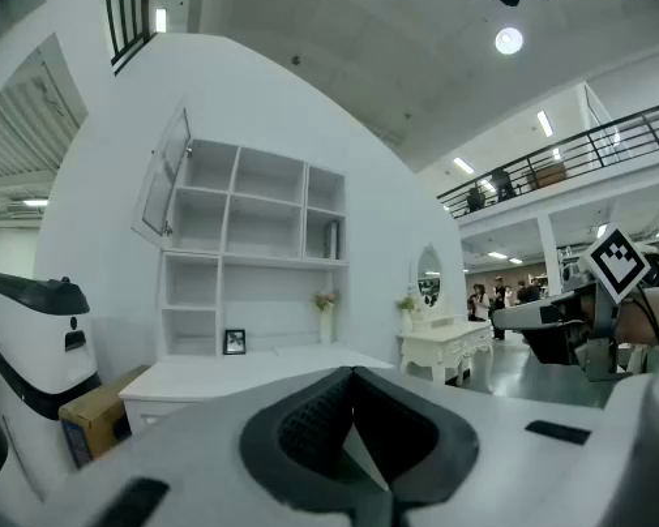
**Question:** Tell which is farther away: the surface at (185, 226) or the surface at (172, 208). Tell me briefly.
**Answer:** The surface at (185, 226).

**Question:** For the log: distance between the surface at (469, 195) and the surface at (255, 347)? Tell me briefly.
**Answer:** Around 5.60 m, point to point.

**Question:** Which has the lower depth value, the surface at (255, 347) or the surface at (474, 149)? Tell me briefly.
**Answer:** The nearer one is the surface at (255, 347).

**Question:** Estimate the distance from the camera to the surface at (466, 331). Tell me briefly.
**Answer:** That's 1.33 m.

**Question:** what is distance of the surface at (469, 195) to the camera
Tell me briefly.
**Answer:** The depth is 4.24 m.

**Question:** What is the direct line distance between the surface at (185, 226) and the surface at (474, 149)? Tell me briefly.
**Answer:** About 6.65 m.

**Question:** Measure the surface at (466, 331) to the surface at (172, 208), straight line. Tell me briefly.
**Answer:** Just about 2.13 m.

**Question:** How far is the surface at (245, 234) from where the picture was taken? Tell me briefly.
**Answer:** Somewhere near 1.20 m.

